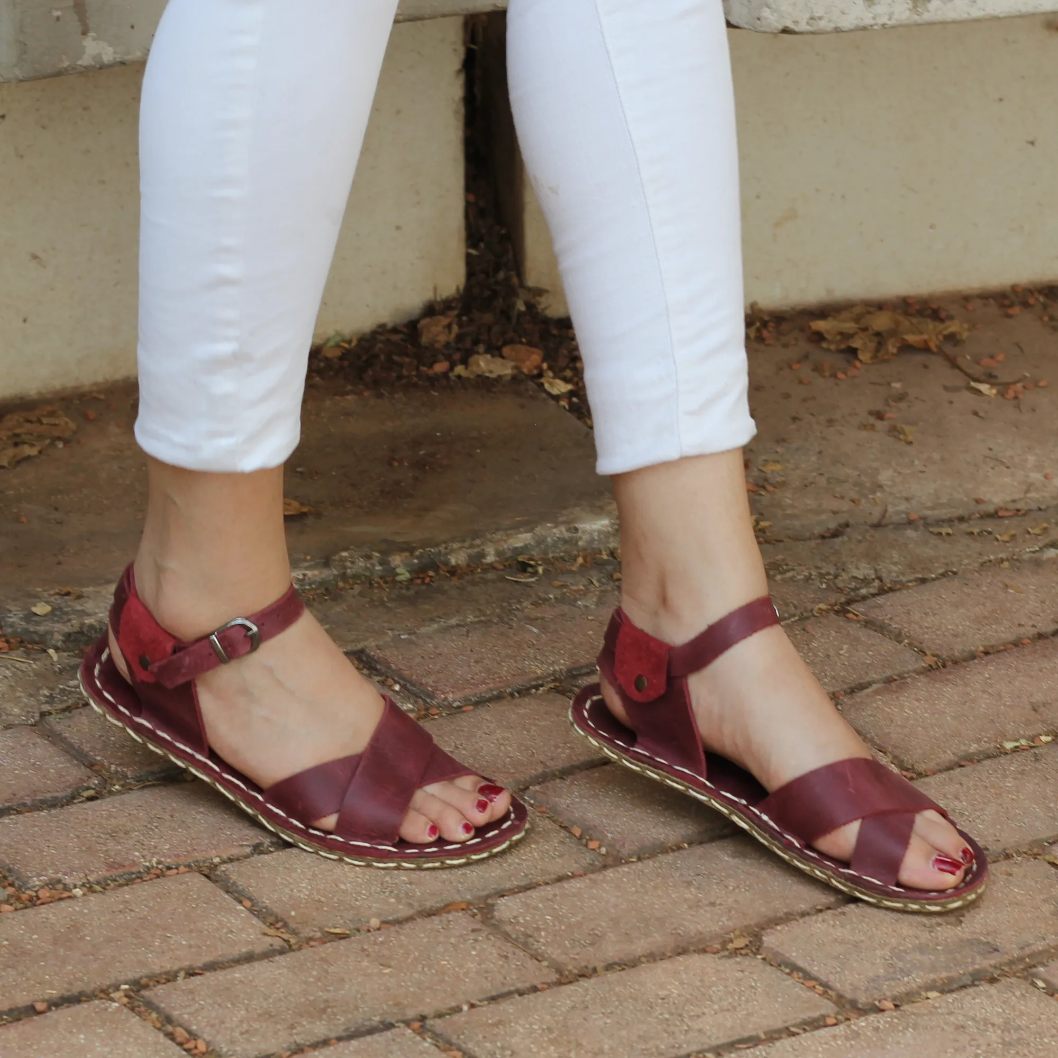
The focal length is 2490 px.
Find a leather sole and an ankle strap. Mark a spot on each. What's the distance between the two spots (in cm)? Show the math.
Leather sole: pixel (293, 839), depth ~ 124.7 cm
Ankle strap: pixel (199, 653), depth ~ 124.8 cm
Offset across the image ~ 10.5 cm
Depth offset = 124.8 - 124.7 = 0.1 cm
Straight-line distance = sqrt(offset across the image**2 + depth offset**2) = sqrt(10.5**2 + 0.1**2) = 10.5 cm
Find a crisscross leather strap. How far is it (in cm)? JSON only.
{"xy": [370, 782], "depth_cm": 124.7}
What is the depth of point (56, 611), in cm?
148.3
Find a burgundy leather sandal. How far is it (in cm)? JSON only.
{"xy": [306, 791], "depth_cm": 124.5}
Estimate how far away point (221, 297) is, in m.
1.160
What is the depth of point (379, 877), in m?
1.229
